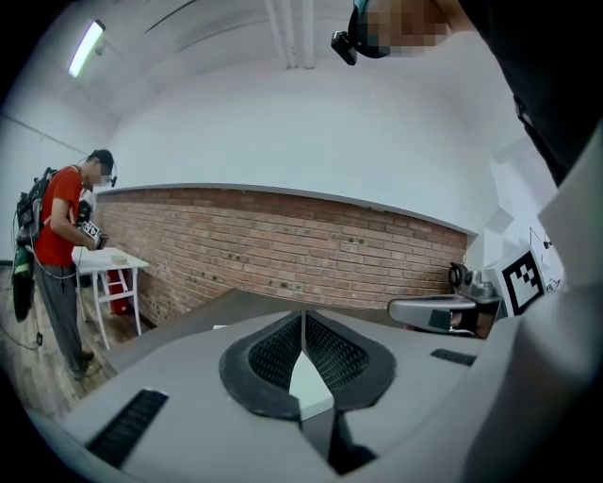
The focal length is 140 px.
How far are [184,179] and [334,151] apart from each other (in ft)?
3.58

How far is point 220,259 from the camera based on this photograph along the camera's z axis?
3.000ft

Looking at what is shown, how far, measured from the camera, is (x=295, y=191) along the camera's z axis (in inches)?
32.09

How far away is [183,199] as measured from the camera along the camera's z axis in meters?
0.96

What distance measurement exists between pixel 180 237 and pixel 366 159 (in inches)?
58.22

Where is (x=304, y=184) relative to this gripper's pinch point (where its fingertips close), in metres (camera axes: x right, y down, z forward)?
(-0.001, -0.371, 0.681)

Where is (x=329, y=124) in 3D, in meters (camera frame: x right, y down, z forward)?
(0.176, -0.781, 0.811)

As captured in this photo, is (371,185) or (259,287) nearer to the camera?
(371,185)

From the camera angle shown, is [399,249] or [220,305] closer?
[220,305]

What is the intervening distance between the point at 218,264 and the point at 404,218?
1.37 m

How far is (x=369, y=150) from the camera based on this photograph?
0.79 metres

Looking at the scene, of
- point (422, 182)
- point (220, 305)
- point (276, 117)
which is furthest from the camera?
point (276, 117)

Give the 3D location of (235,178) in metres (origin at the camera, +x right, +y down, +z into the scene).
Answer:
(-0.434, -0.384, 0.812)

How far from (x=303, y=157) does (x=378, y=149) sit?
19.71 inches

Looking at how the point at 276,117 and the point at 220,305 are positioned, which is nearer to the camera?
the point at 220,305

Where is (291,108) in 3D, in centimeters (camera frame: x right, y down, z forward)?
(-8.9, -97.6, 83.4)

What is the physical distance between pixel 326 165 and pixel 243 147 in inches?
22.57

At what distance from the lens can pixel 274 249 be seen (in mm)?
907

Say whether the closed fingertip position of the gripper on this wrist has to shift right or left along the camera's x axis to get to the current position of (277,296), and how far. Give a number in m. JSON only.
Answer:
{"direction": "left", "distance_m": 0.179}

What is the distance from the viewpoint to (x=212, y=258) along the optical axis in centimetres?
91.8

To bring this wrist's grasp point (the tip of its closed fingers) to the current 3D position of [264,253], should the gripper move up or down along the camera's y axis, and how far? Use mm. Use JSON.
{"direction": "down", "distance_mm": 39}

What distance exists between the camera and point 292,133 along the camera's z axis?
81.7 cm

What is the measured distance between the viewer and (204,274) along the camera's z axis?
911mm

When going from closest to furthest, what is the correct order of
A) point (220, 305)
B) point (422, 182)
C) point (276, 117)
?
point (220, 305), point (422, 182), point (276, 117)

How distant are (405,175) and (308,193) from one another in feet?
2.15

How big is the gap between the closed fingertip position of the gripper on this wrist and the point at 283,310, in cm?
69.0

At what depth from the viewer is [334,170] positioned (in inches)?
31.10
